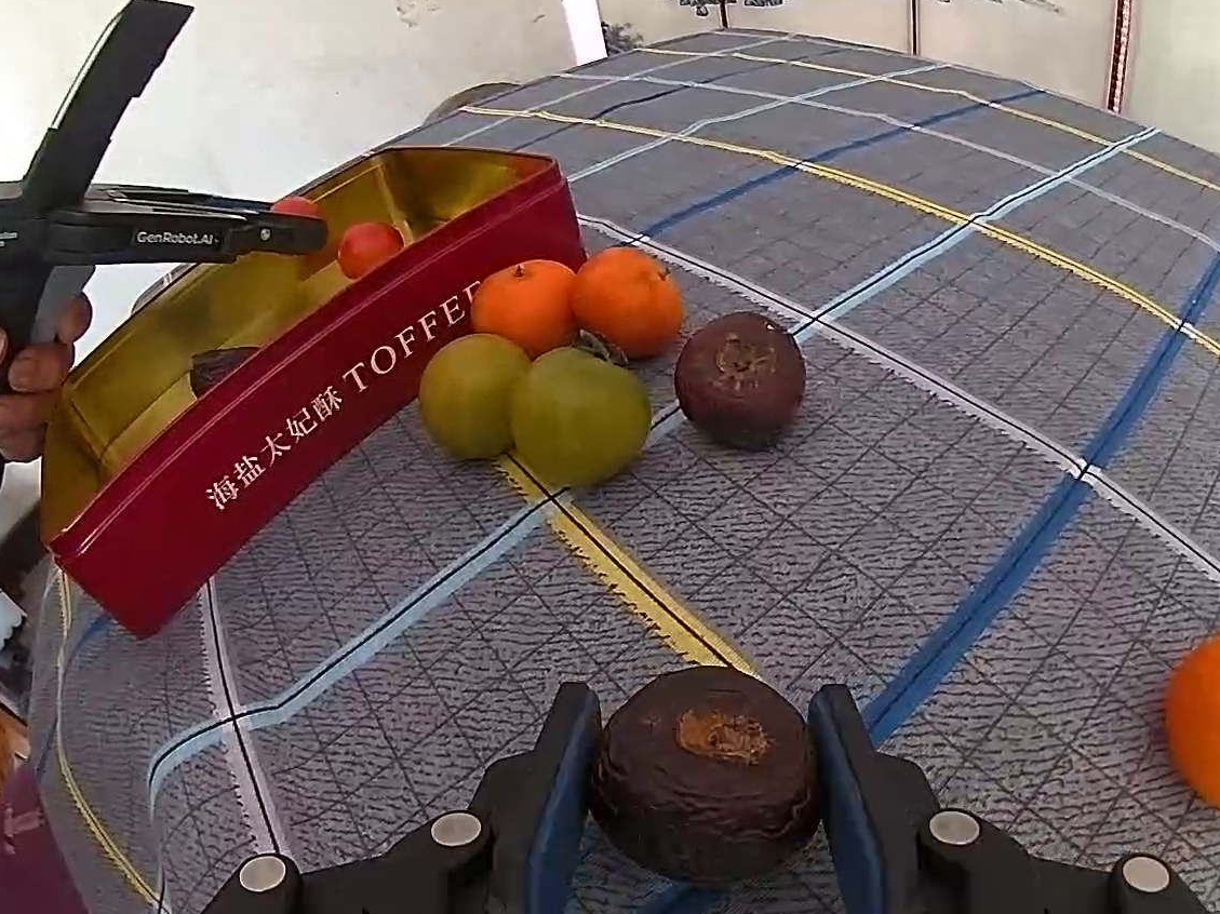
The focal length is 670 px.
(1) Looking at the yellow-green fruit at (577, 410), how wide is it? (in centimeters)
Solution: about 3.6 centimeters
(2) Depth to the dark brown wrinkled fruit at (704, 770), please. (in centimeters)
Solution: about 9.3 centimeters
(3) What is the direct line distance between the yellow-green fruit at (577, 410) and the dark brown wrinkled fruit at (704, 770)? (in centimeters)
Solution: about 9.8 centimeters
